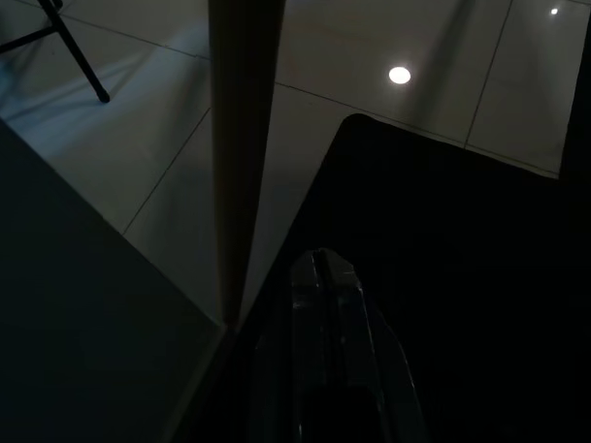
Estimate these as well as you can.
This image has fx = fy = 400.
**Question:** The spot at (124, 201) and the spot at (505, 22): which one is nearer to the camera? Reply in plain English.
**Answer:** The spot at (124, 201) is nearer.

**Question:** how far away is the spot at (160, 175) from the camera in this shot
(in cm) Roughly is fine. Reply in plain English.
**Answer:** Maybe 89 centimeters.

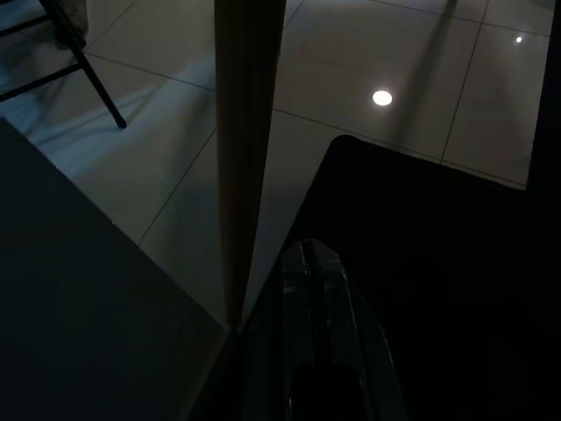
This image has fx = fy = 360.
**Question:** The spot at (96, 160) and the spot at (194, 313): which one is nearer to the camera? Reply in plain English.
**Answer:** The spot at (194, 313) is nearer.

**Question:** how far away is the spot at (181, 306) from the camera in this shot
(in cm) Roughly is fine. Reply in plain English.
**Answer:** Maybe 44 centimeters.

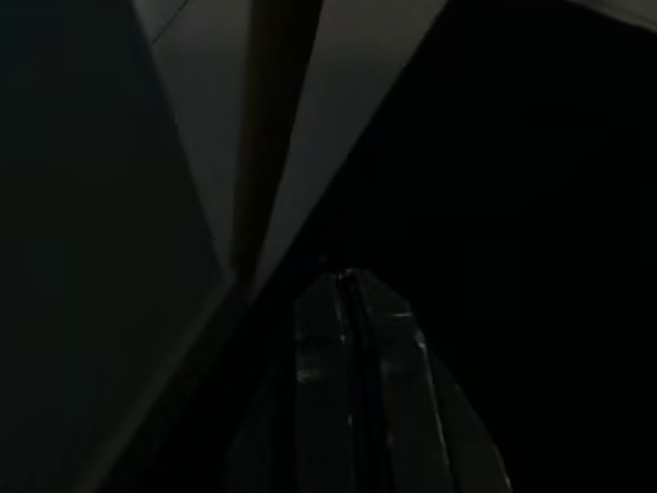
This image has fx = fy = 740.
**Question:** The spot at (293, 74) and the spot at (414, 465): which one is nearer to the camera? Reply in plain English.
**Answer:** The spot at (414, 465) is nearer.

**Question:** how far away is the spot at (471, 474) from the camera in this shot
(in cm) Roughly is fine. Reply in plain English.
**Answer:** Maybe 8 centimeters.

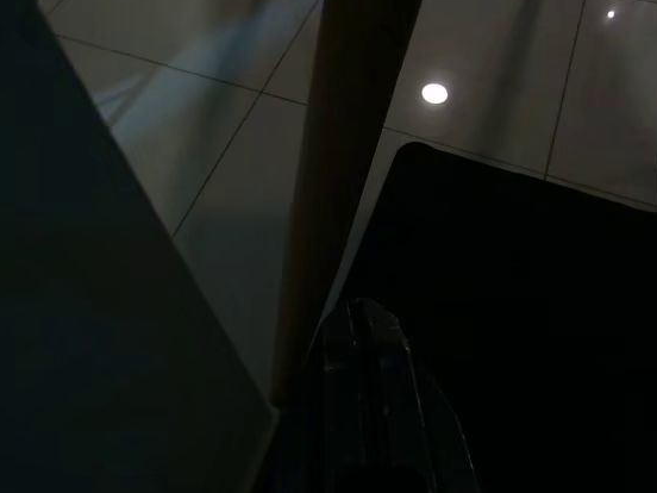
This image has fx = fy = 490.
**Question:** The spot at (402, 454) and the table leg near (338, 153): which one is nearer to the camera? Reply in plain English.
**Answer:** The spot at (402, 454) is nearer.

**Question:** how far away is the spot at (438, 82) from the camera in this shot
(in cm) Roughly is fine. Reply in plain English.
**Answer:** Maybe 104 centimeters.

